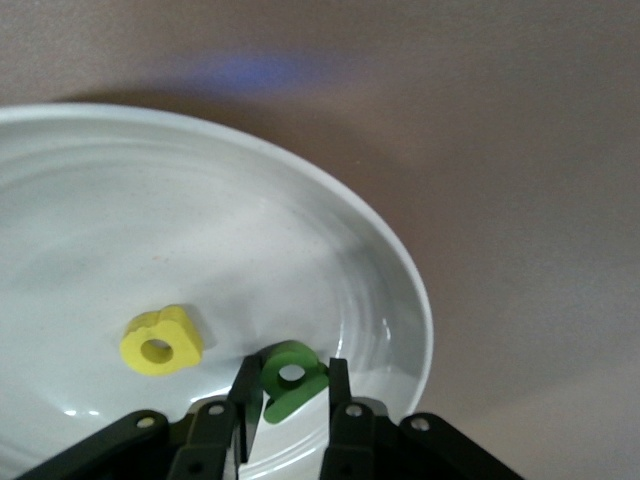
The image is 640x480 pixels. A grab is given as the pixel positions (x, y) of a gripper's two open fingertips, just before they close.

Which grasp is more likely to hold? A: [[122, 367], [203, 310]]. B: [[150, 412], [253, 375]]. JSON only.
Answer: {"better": "A", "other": "misses"}

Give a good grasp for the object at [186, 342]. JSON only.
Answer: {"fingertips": [[101, 363], [222, 318]]}

